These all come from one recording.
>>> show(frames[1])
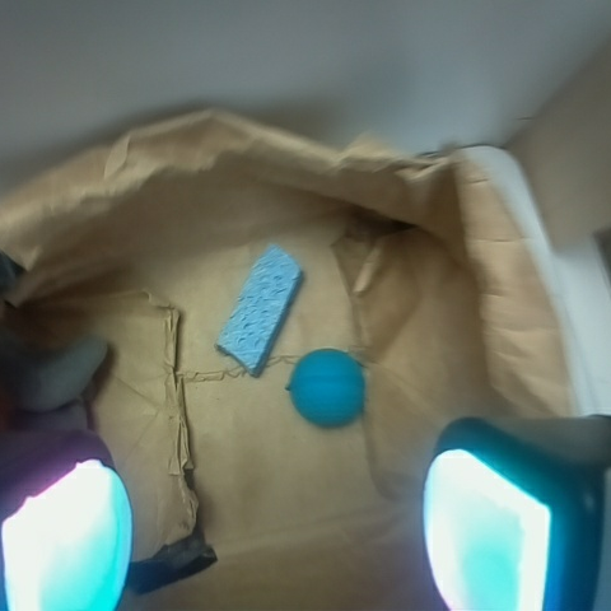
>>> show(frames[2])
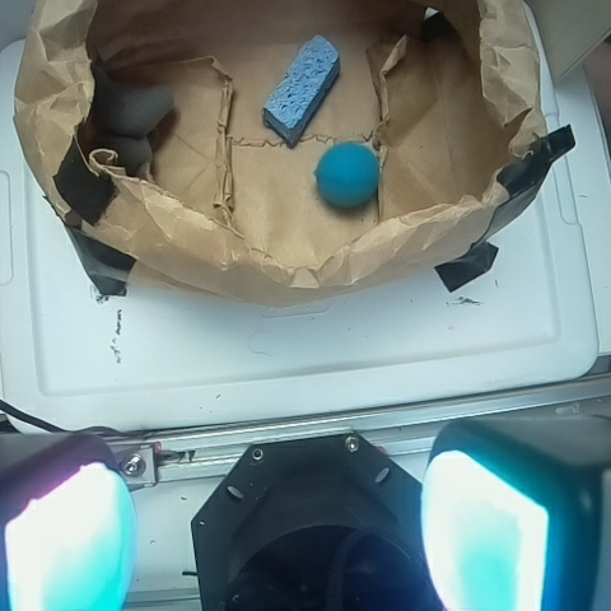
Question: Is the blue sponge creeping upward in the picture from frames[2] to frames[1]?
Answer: no

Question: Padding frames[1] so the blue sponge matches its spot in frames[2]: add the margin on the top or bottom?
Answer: bottom

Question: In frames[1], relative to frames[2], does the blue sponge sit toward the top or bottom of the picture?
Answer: bottom

